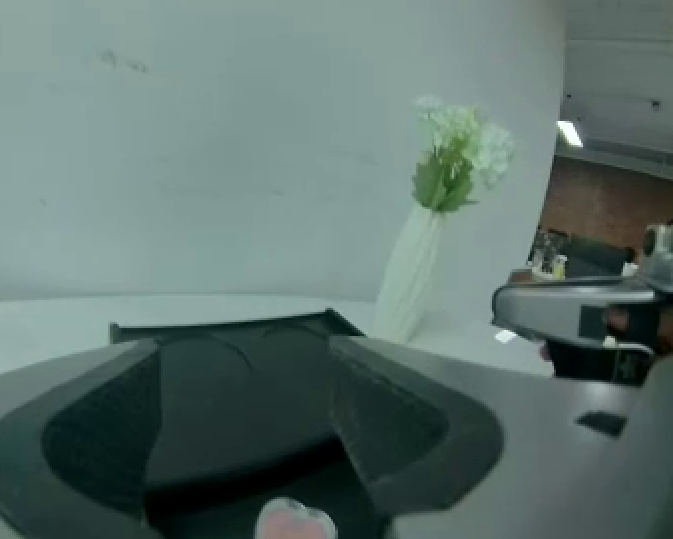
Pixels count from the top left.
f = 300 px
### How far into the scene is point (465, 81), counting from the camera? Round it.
The depth is 72 centimeters.

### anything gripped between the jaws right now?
No, jaws are open and empty

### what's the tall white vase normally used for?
It's used to hold and display flowers.

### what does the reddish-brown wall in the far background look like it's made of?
It looks like it's made of brick.

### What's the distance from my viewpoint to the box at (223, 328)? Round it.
29 centimeters, roughly.

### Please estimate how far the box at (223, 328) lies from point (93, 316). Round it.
Close to 19 centimeters.

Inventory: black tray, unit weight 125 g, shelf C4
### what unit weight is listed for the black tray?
125 g

